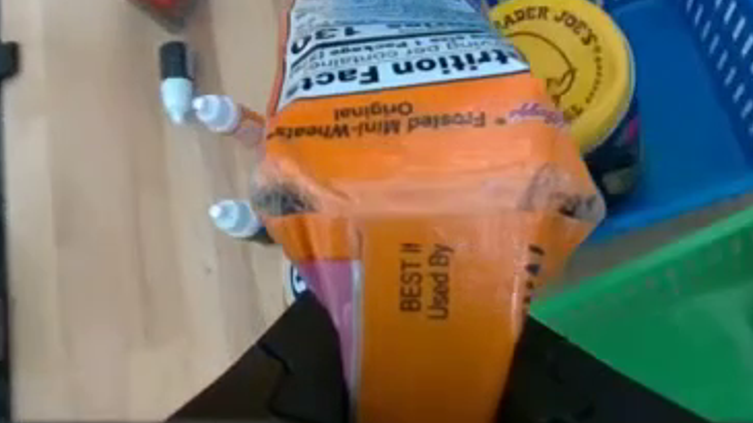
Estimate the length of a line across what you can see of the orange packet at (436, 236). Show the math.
True span ≈ 3.1 cm
Endpoints: (310, 283), (591, 180)
Span in pixels = √((591 - 310)² + (283 - 180)²) = 299 px
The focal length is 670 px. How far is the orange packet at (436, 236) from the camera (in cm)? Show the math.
Distance = focal length · true span / span in pixels = 670 · 3.1 / 299 = 6.9 cm
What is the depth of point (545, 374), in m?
0.067
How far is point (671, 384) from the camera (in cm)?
24.2
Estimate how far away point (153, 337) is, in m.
0.364
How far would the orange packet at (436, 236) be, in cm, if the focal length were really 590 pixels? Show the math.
Distance = focal length · true span / span in pixels = 590 · 3.1 / 299 = 6.1 cm
